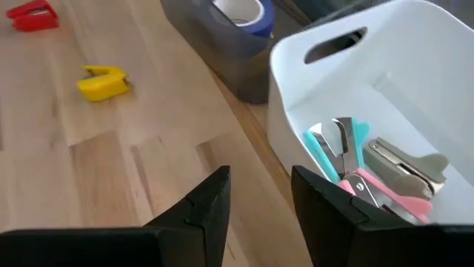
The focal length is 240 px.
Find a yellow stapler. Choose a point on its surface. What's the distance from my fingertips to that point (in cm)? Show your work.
Where the fingertips would meet: pixel (266, 174), depth: about 10.9 cm
Yellow stapler: pixel (106, 84), depth: about 20.4 cm
Ahead = object depth - fingertip depth = 20.4 - 10.9 = 9.5 cm
Right of the fingertips: about -12.8 cm
Down from the fingertips: about -6.1 cm
Total distance = sqrt(ahead^2 + right^2 + down^2) = sqrt(9.5^2 + (-12.8)^2 + (-6.1)^2) = 17.1 cm
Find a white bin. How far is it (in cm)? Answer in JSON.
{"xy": [394, 82], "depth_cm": 21.4}
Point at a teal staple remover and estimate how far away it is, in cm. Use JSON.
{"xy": [354, 130], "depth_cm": 18.1}
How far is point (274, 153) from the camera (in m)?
0.20
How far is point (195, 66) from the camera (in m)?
0.24
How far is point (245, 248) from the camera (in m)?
0.16
